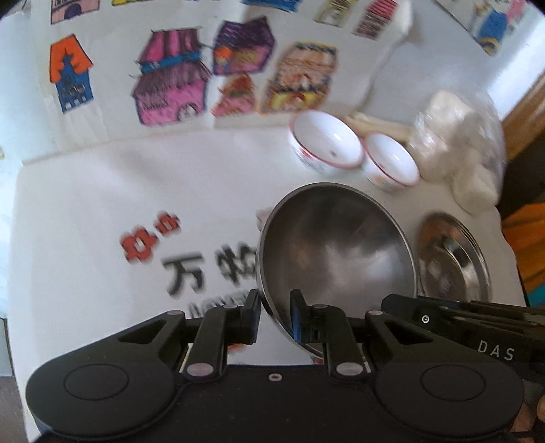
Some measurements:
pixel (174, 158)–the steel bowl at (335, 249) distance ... 0.18m
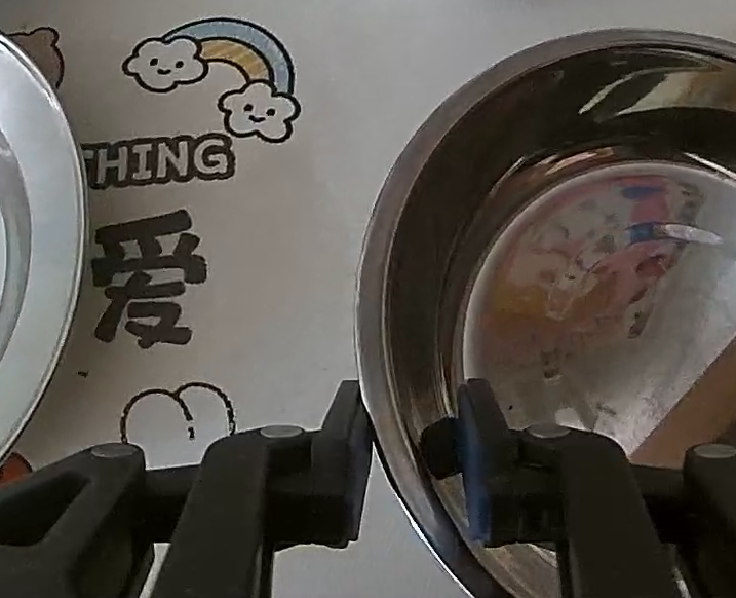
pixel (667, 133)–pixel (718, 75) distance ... 0.02m
